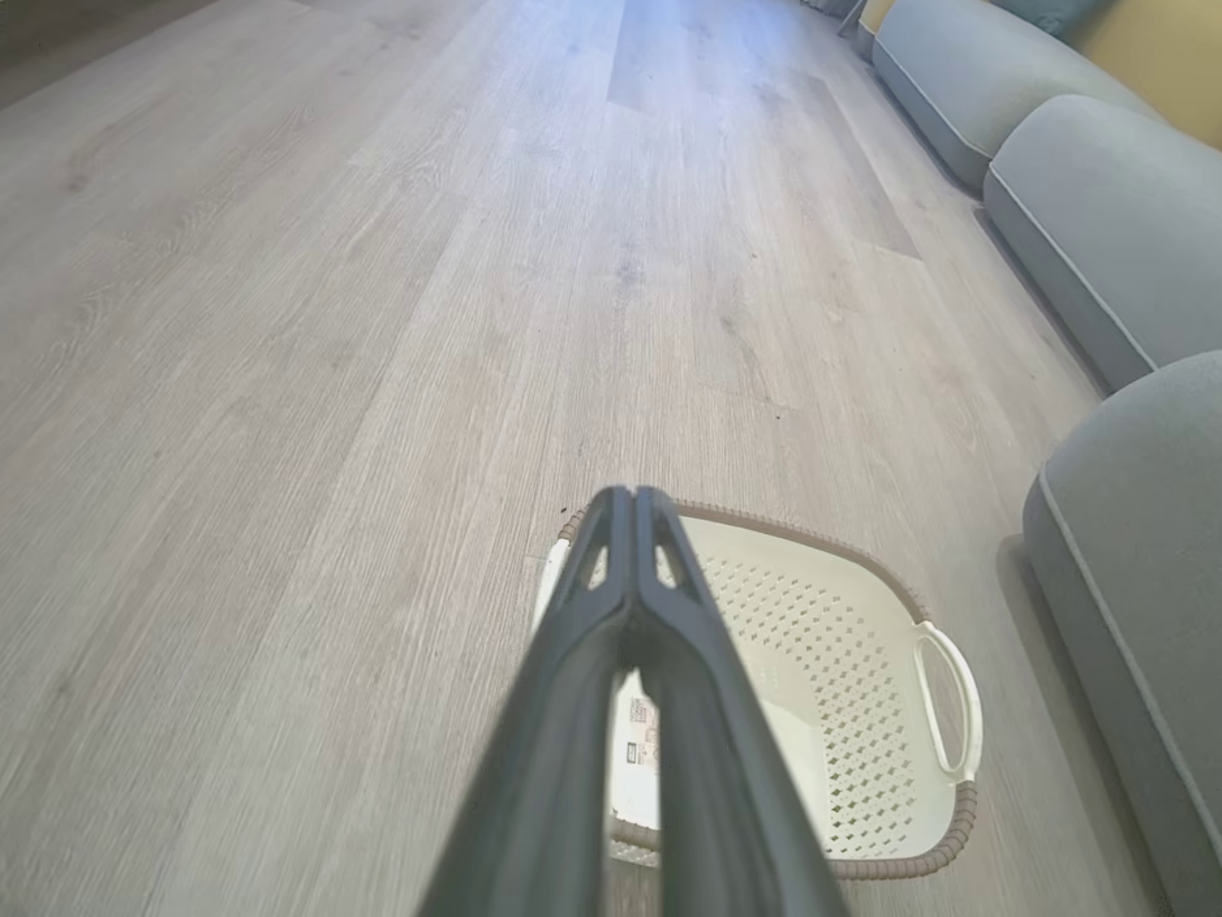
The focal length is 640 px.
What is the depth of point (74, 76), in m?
0.925
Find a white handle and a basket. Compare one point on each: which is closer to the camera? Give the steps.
White handle: pixel (963, 769), depth ≈ 41.3 cm
Basket: pixel (837, 634), depth ≈ 55.7 cm
Compare the depths: 41.3 < 55.7
Closer to the camera: white handle
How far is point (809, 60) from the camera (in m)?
2.428
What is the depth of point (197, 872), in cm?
38.6
